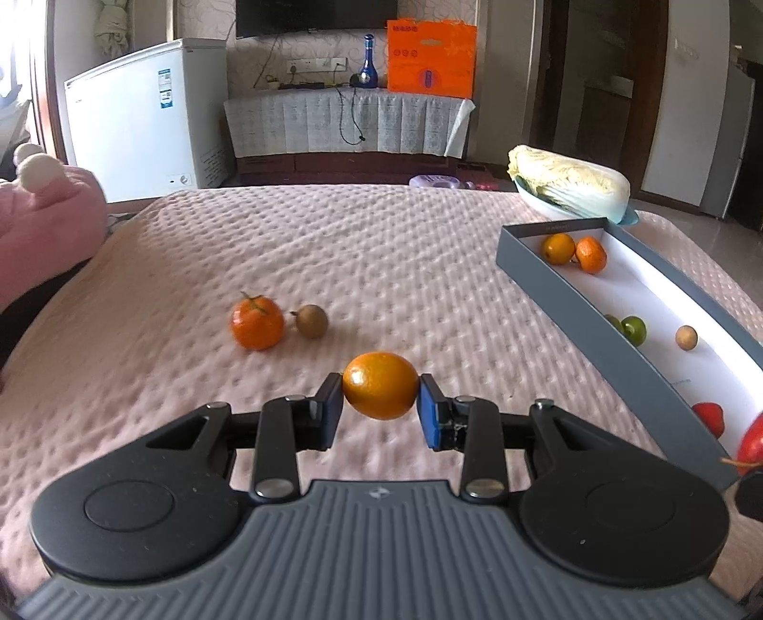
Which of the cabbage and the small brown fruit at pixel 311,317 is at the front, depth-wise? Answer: small brown fruit
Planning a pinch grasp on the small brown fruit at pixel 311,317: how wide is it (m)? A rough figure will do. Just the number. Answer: 0.02
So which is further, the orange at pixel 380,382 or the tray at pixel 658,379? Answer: tray
